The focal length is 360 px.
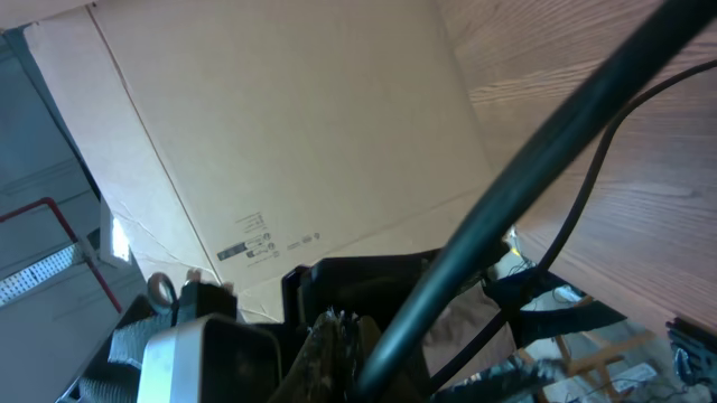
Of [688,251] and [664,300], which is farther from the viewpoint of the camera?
[664,300]

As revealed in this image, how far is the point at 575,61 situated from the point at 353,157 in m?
0.474

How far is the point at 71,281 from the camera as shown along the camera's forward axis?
343.2 centimetres

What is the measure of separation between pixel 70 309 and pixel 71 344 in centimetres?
33.5

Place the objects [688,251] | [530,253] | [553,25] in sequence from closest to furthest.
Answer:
1. [688,251]
2. [553,25]
3. [530,253]

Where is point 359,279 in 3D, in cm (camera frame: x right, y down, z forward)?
(0.2, 3.5, 16.2)

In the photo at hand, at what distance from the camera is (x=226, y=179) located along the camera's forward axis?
2.713 ft

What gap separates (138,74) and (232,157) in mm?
260

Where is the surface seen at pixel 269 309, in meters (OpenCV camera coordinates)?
(-0.212, 0.272, 0.899)

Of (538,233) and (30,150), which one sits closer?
(538,233)

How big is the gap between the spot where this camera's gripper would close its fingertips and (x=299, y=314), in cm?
8.4

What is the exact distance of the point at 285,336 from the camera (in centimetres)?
16.5

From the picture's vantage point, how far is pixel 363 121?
81.7 centimetres

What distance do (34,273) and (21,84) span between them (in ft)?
5.648

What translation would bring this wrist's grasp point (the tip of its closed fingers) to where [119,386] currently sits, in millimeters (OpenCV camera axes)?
(-109, 52, 72)

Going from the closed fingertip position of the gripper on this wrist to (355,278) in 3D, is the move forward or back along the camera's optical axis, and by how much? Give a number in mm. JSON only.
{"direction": "forward", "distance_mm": 67}

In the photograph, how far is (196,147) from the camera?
80.9cm

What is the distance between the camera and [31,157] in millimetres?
3289

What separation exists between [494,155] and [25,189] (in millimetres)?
4196

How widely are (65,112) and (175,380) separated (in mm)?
910

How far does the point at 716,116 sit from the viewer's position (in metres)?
0.334

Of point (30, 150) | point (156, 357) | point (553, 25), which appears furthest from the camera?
point (30, 150)

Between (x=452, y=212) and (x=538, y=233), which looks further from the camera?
(x=452, y=212)

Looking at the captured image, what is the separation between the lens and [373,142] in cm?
82.8

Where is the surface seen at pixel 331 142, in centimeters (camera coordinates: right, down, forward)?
(-5.4, -12.9, 82.3)

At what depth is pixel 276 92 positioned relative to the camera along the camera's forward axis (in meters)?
0.796

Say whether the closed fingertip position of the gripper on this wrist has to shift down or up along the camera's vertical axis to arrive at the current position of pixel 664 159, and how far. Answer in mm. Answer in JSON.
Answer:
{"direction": "up", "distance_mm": 80}
